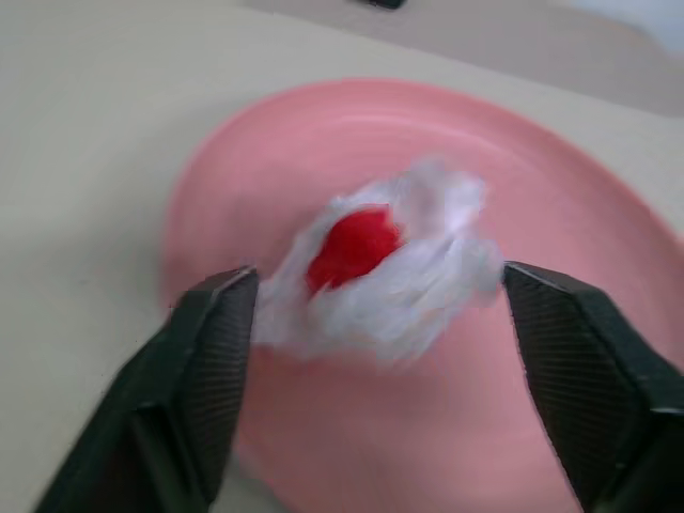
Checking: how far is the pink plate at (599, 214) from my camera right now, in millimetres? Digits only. 199
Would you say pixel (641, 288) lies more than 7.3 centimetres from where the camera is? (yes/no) Yes
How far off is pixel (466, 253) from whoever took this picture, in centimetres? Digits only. 11.2
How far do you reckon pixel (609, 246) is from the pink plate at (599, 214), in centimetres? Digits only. 1.9
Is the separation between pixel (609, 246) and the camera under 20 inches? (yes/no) Yes
